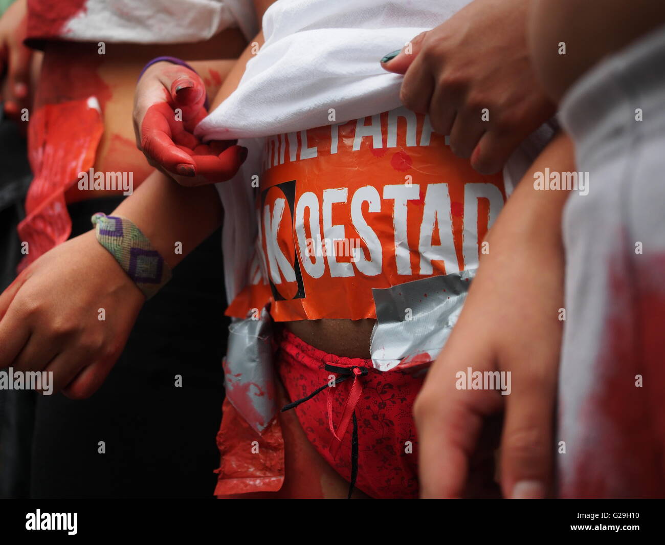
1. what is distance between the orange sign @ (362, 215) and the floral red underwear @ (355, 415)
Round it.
approx. 7 in
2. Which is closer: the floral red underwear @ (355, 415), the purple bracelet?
the floral red underwear
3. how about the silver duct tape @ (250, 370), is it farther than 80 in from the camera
nope
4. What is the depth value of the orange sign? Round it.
approx. 29 in
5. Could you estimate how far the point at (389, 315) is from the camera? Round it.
approx. 28 in
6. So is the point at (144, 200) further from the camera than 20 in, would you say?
yep
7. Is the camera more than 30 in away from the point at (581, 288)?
nope
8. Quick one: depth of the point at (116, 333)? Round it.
approx. 33 in
